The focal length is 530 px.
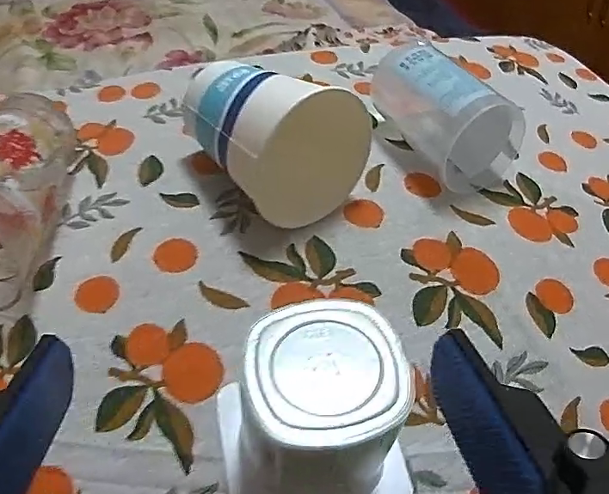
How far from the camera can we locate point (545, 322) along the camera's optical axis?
0.227m

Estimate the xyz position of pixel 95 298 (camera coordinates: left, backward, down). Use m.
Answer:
(0.093, -0.224, 0.024)

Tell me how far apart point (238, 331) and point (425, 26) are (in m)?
1.092

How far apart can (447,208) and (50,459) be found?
225 millimetres

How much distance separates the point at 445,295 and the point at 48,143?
20.2 centimetres

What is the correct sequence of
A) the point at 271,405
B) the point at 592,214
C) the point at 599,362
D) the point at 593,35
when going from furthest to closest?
the point at 593,35 → the point at 592,214 → the point at 599,362 → the point at 271,405

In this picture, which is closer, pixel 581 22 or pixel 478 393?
pixel 478 393

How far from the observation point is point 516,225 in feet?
0.890

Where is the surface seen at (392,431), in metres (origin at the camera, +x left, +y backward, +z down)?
(-0.024, -0.133, 0.049)

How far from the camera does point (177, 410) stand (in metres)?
0.191

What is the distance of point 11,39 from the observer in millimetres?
993

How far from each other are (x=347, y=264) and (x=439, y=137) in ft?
0.265

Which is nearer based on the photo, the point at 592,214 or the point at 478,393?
the point at 478,393

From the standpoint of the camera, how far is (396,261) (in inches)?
9.84

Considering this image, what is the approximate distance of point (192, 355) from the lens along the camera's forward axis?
0.685 feet

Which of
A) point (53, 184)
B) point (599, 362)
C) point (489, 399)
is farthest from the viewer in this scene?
point (53, 184)

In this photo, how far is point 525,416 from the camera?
8.6cm

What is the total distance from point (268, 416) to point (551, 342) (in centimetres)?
15.0

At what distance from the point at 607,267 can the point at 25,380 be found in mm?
271

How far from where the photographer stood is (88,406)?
188 mm

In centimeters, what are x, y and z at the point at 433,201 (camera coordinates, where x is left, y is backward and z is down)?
(-7.0, -28.0, -2.4)

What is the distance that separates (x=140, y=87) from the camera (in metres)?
0.348
